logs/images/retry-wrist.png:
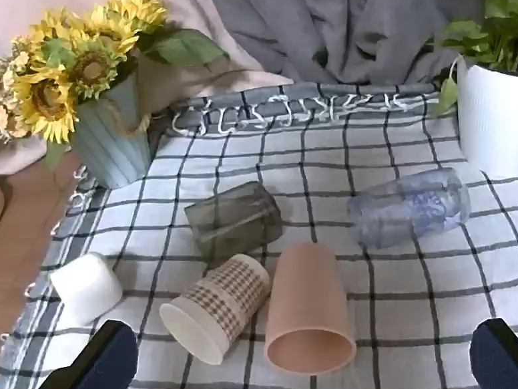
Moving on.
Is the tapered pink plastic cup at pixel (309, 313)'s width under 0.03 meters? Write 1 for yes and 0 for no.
0
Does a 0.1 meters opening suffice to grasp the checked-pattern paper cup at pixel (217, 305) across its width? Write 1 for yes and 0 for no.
1
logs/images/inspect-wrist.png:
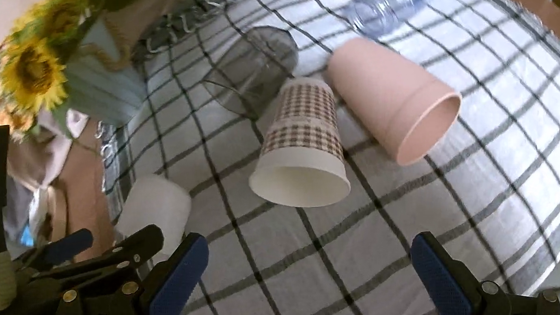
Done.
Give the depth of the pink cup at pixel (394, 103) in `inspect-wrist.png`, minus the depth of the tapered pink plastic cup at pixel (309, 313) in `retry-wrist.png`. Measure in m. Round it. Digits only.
-0.15
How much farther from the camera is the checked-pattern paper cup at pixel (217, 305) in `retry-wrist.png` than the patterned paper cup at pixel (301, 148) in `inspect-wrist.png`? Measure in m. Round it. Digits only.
0.18
